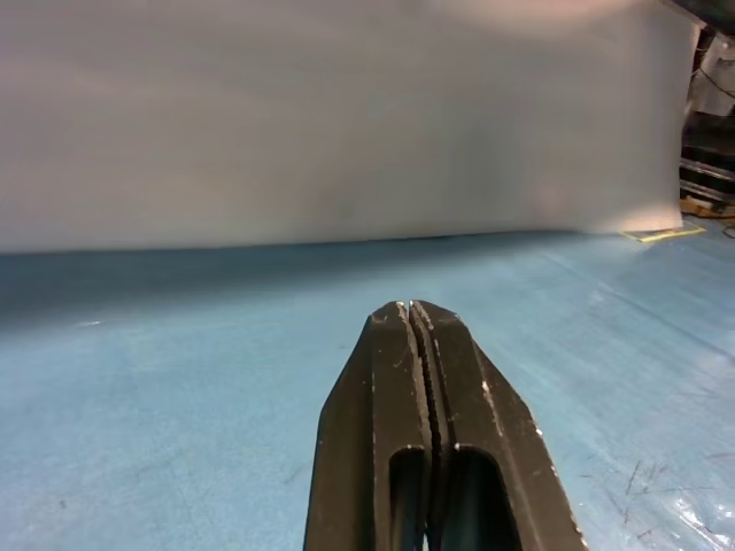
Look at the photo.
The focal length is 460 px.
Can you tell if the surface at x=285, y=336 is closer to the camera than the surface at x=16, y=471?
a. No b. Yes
a
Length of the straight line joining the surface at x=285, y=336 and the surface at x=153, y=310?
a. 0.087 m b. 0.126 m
b
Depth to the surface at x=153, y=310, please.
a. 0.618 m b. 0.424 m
b
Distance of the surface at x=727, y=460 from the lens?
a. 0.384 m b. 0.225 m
a
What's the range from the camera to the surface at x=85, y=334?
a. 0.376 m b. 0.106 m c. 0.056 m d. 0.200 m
a
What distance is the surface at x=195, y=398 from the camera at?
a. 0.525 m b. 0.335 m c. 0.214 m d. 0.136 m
b
